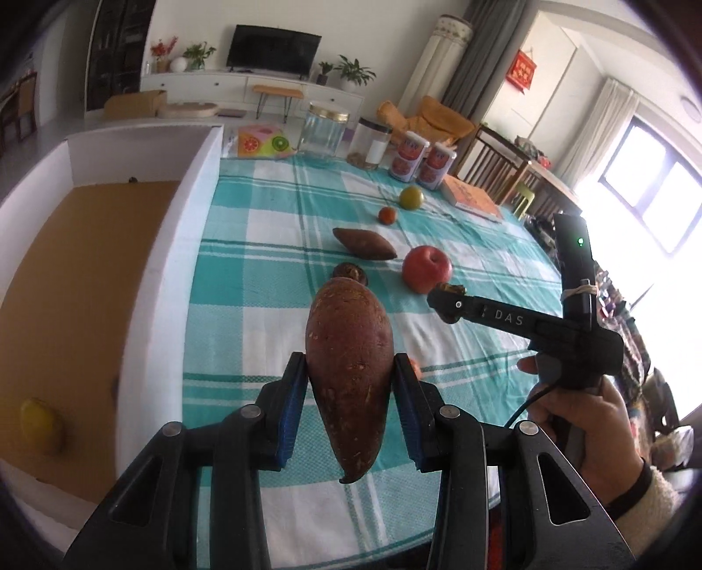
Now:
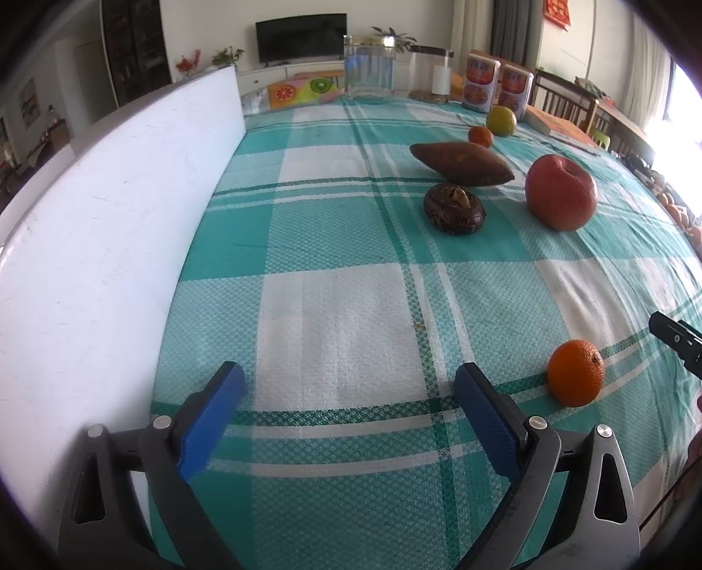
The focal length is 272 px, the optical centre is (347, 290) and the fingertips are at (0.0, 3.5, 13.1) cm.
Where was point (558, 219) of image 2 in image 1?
[419, 287]
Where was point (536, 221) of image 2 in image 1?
[405, 287]
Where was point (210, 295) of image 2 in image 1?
[212, 314]
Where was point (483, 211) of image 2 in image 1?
[367, 282]
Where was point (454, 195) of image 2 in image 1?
[350, 272]
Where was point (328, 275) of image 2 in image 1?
[277, 311]
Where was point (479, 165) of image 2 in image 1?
[374, 250]
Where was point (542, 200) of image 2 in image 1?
[411, 276]
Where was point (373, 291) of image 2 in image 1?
[299, 323]
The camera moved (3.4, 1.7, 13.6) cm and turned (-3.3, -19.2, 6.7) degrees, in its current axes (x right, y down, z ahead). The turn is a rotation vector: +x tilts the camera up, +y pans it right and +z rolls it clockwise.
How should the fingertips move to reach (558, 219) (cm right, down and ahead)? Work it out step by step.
Same point in image 1: (419, 287)
Lens distortion: too large to triangulate
Depth ≈ 16.0 cm
Right of the camera ≈ 16.5 cm
Down from the camera ≈ -5.6 cm
From the fingertips = (right, down, depth) - fingertips = (16.5, -5.6, 16.0) - (0.0, 3.5, 13.1) = (16.5, -9.1, 2.9) cm
Between the fingers? no
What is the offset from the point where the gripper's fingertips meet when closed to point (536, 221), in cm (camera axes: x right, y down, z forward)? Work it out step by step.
Same point in image 1: (405, 287)
Lens distortion: too large to triangulate
Depth ≈ 18.1 cm
Right of the camera ≈ 15.7 cm
Down from the camera ≈ -5.7 cm
From the fingertips = (right, down, depth) - fingertips = (15.7, -5.7, 18.1) - (0.0, 3.5, 13.1) = (15.7, -9.2, 5.0) cm
Between the fingers? no
